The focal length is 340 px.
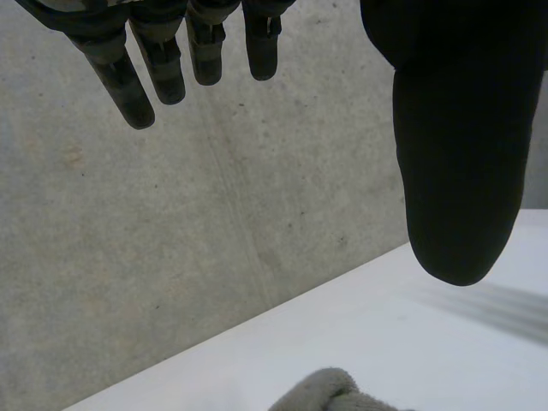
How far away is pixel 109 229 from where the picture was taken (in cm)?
60.4

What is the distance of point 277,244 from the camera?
72.5 centimetres

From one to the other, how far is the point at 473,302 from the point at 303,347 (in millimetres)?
300

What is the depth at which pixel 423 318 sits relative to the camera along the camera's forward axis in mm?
559

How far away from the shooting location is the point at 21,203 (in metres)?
0.56

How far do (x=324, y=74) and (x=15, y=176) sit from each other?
24.85 inches

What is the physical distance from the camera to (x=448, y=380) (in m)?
0.43

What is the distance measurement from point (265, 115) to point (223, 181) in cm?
16.9

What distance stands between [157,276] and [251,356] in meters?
0.23

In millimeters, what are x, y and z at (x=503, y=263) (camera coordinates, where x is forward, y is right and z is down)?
(636, 437, 105)

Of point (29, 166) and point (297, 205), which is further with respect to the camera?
point (297, 205)

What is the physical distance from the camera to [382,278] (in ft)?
2.35

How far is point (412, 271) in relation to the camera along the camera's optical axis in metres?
0.71

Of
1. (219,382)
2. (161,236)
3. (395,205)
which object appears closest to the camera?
(219,382)

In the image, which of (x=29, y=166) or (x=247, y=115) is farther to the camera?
(x=247, y=115)

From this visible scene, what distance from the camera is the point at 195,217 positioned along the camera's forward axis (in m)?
0.66

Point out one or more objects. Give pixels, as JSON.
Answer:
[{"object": "towel", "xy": [330, 395]}]

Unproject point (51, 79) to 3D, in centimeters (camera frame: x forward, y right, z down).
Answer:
(56.7, -38.0, -22.0)
